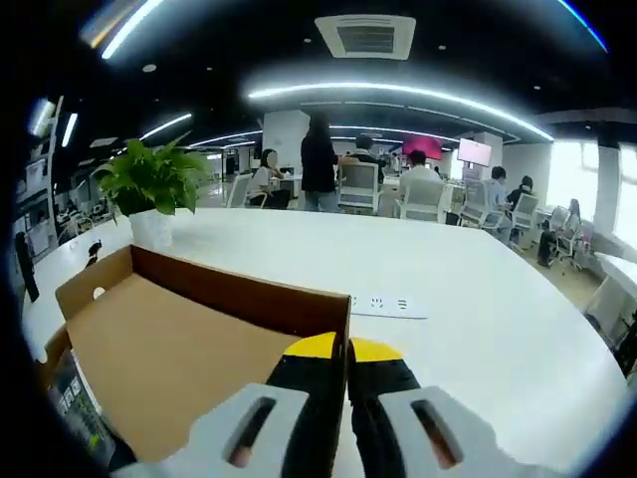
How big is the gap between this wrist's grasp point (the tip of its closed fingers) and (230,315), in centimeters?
11.3

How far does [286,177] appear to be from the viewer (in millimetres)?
3102

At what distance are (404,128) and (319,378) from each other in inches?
212.06

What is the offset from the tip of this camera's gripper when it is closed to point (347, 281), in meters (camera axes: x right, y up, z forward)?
(0.012, -0.016, 0.262)

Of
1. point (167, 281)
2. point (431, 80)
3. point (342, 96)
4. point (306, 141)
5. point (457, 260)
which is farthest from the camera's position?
point (342, 96)

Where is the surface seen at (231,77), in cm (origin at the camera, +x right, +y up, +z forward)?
(-163.8, 261.9, 221.2)

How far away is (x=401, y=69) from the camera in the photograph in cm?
215.5

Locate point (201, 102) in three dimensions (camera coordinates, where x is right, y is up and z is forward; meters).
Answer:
(-2.611, 2.757, 2.760)

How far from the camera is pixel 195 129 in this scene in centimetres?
383.3

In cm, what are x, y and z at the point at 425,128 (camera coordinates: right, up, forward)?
(225.3, 285.9, 433.7)

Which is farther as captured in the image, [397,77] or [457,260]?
[397,77]

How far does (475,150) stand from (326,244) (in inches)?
126.93

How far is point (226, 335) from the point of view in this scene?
147 millimetres

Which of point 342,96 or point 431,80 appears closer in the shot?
point 431,80

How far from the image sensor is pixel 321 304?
0.14 meters

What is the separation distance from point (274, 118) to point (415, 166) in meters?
3.46

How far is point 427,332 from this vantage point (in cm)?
26.1

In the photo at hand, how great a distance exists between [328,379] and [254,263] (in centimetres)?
41.5

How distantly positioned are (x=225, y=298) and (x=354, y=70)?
11.353ft

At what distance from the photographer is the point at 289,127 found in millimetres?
4055

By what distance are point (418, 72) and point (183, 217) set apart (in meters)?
3.37

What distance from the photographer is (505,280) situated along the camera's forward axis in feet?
1.26

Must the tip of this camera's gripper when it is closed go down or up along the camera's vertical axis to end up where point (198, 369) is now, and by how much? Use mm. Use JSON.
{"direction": "down", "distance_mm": 42}

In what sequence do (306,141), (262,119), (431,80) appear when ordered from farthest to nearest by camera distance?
(262,119) > (431,80) > (306,141)

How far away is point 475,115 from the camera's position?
3.20m

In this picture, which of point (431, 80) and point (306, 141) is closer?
point (306, 141)

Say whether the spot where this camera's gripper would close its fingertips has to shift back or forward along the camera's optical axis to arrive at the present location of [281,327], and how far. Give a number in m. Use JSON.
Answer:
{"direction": "forward", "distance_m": 0.029}
